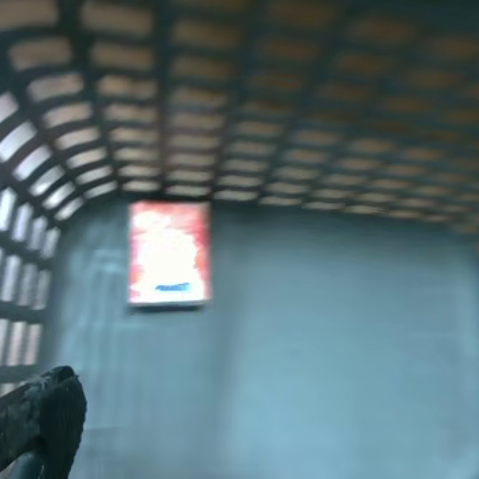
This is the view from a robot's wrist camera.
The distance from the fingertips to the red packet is 23.6 centimeters.
